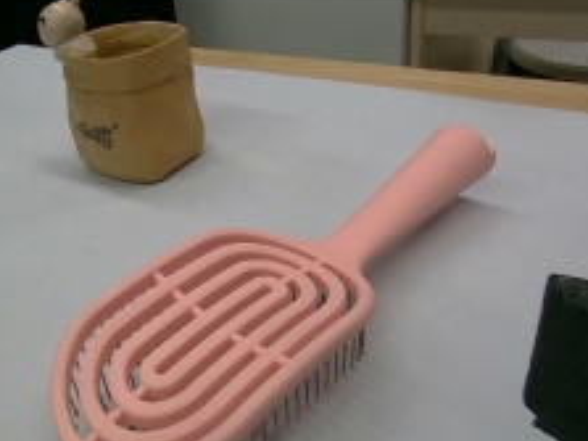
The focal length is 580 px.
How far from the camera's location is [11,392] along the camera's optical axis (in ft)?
0.660

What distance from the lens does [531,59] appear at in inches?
72.93

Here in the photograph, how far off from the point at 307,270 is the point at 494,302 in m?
0.076

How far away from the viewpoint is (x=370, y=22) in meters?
1.499

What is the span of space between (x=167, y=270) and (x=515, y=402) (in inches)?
4.82

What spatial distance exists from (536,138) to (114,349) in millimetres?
268

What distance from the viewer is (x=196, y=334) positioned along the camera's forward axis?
0.176m

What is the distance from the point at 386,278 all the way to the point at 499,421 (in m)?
0.078

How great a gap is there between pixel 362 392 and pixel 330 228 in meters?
0.102

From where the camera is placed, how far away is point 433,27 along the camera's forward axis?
150.0 cm

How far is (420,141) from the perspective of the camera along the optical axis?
35.3cm

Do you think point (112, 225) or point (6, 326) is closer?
point (6, 326)

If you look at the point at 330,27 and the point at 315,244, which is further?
the point at 330,27

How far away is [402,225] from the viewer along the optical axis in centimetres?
24.7

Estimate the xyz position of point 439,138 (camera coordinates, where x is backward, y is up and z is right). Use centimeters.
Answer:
(-27.7, 3.6, 6.4)

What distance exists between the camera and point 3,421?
0.190 meters

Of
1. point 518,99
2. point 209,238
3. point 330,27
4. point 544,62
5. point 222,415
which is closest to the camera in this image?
point 222,415

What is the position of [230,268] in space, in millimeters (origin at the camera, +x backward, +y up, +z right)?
(-202, -17, -23)

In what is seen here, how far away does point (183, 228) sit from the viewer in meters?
0.292

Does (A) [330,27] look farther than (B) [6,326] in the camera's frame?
Yes

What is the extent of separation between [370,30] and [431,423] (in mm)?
1434

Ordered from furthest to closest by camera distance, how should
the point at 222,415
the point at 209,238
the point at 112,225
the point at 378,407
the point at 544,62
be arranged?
the point at 544,62, the point at 112,225, the point at 209,238, the point at 378,407, the point at 222,415

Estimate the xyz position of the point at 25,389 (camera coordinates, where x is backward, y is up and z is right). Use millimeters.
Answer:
(-203, -65, -103)
